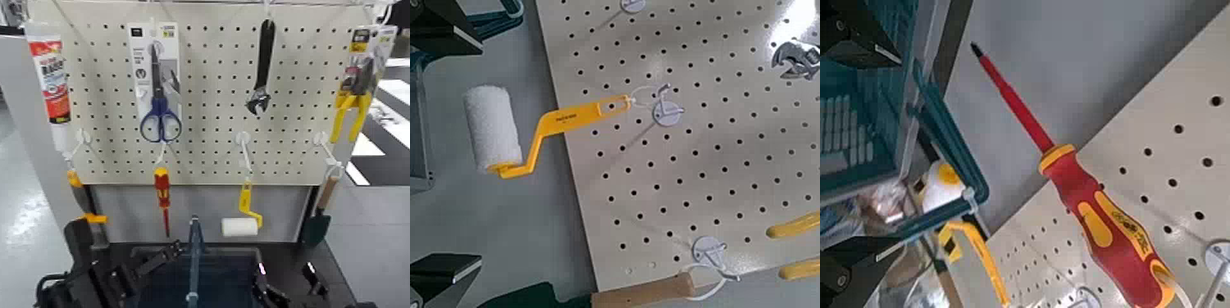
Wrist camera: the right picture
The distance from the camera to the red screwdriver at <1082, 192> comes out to 6.0 inches.
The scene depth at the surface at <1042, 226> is 13.5 inches.
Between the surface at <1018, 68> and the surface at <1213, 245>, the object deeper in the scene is the surface at <1018, 68>.
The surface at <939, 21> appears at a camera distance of 7.5 inches.
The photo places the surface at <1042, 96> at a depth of 12.9 inches.
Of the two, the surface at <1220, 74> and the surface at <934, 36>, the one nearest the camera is the surface at <1220, 74>.
